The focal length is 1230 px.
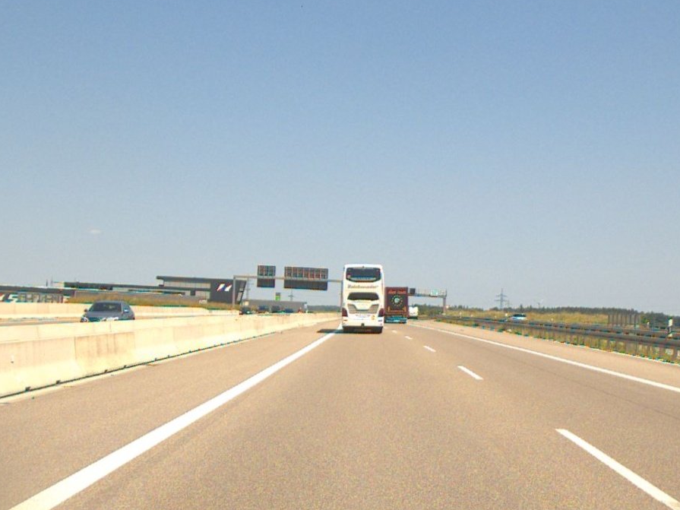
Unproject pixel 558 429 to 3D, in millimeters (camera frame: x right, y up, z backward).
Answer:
(2808, -2134, -15579)

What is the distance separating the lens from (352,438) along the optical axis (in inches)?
559

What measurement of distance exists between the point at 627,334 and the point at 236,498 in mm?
39446

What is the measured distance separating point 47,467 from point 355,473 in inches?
114

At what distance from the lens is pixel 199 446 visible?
13354 millimetres

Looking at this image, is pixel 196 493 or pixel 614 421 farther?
pixel 614 421

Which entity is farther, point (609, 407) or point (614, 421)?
point (609, 407)

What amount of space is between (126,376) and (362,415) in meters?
9.64

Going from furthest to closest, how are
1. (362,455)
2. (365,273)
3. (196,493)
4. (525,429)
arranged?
(365,273) > (525,429) > (362,455) > (196,493)

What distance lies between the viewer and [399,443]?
45.2 feet

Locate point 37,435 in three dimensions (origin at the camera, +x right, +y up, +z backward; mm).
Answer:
(-3468, -1973, -14187)

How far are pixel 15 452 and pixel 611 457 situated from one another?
6.13 metres

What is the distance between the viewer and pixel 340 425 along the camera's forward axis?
15.9 meters

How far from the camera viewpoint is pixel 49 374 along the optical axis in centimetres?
2241

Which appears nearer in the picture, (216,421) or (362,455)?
(362,455)

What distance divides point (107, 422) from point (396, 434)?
152 inches

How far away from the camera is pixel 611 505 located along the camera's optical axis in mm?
9539

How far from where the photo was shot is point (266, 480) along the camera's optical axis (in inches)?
421

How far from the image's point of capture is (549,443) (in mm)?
13885

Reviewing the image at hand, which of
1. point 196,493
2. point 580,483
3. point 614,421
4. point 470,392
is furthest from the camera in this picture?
point 470,392

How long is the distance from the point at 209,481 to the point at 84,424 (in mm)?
5353

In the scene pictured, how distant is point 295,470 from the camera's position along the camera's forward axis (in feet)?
37.6

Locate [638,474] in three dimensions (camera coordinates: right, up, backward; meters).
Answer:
(2.79, -1.95, -11.26)
